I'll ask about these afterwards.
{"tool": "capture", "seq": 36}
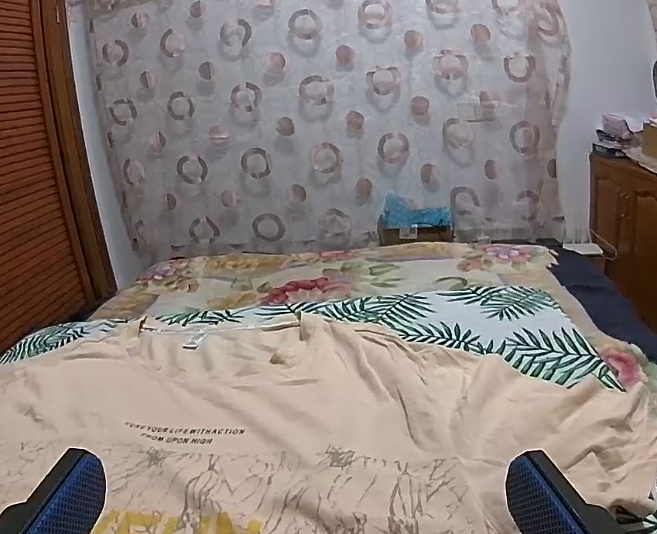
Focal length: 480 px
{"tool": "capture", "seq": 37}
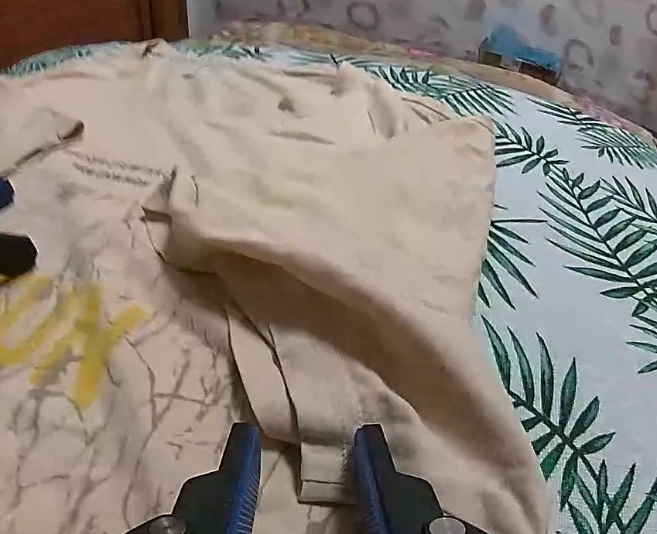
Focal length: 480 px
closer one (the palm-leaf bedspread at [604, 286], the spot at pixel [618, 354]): The spot at pixel [618, 354].
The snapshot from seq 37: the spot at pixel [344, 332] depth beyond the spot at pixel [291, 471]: 3 centimetres.
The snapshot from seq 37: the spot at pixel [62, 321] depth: 17 centimetres.
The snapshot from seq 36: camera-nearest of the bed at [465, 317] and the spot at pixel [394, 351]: The spot at pixel [394, 351].
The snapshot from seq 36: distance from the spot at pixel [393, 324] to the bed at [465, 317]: 8 centimetres.
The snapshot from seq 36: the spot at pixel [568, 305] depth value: 110 centimetres.
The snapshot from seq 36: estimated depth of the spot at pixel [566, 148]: 205 centimetres.
